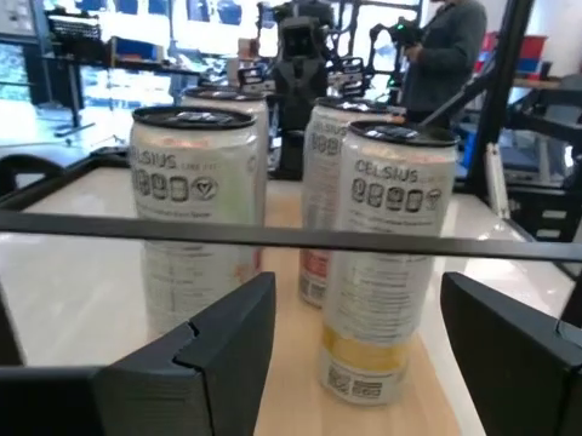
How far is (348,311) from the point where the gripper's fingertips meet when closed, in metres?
0.127

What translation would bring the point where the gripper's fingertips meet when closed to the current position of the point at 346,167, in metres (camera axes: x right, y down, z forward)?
(0.009, -0.046, 0.090)

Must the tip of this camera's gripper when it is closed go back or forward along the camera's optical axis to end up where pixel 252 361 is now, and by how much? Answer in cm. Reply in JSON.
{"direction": "back", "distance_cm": 2.5}

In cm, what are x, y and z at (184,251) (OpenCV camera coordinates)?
(-5.1, 1.6, 19.6)

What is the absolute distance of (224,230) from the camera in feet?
0.455

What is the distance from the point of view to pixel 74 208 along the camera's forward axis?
584 millimetres

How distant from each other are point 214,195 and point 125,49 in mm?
3773

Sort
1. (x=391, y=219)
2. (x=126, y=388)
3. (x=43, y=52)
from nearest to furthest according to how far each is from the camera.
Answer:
(x=126, y=388) → (x=391, y=219) → (x=43, y=52)

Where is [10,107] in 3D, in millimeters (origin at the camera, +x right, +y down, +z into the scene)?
(-2588, -1027, 3839)

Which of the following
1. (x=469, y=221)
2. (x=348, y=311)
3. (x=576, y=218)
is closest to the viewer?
(x=348, y=311)

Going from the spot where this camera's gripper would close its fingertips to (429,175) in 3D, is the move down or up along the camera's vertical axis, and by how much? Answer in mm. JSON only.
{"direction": "up", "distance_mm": 40}

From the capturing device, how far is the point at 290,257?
1.359 feet

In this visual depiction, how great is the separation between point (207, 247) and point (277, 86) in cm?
42.4

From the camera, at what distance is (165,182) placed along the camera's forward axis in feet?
0.592

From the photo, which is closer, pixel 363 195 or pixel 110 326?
pixel 363 195

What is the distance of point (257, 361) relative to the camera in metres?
0.086

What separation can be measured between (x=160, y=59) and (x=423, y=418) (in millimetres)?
3694

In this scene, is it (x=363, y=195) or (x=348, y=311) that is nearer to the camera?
(x=363, y=195)

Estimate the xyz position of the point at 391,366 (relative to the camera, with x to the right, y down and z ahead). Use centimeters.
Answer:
(6.3, 9.3, 24.0)

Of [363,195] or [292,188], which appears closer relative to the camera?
[363,195]

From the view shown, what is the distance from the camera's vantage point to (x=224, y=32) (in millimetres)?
3396

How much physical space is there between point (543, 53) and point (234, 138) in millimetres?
4096

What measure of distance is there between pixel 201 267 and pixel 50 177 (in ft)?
1.914

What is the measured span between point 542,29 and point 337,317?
408.1cm

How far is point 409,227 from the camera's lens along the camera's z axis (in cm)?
19.3

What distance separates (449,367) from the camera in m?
0.311

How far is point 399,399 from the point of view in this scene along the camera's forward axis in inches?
10.18
